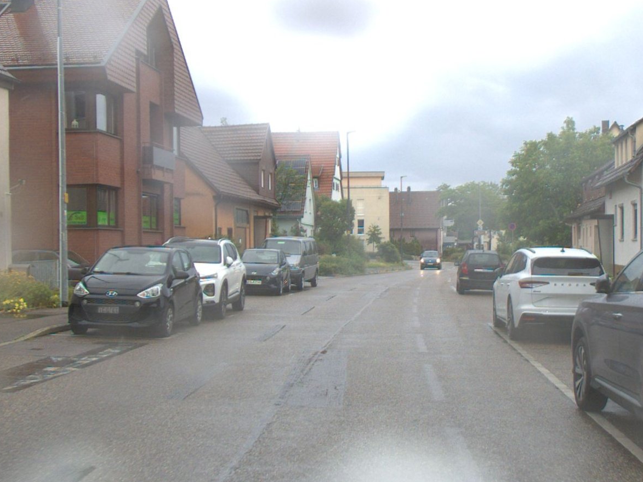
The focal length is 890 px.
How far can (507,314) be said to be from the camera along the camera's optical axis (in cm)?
1666

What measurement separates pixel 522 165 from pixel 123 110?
111 feet

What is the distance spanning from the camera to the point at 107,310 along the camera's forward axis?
576 inches

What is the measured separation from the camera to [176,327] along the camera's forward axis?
50.6 ft

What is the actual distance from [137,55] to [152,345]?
1963 cm

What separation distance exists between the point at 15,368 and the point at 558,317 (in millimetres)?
8654

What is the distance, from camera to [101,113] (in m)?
34.0

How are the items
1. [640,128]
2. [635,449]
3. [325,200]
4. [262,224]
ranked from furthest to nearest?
1. [325,200]
2. [262,224]
3. [640,128]
4. [635,449]

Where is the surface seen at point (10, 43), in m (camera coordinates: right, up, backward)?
(-10.49, 6.36, -30.51)

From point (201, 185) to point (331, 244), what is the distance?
110 ft

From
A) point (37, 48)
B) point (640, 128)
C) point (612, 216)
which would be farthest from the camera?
point (612, 216)

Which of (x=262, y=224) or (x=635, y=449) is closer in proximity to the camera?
(x=635, y=449)

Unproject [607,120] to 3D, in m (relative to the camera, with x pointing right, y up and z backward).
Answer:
(23.33, 9.37, -71.36)

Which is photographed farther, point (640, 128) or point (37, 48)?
point (640, 128)

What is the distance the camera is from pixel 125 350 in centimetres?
1331

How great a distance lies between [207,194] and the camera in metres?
43.0

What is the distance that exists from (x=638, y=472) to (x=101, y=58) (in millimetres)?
25390

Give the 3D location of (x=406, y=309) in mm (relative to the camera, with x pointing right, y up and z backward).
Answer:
(2307, -1770, -23946)

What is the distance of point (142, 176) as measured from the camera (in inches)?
1288

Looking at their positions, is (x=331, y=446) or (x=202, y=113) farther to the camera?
(x=202, y=113)

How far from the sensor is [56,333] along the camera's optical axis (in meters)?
15.0

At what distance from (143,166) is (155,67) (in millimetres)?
4742

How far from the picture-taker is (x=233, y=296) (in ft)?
66.5
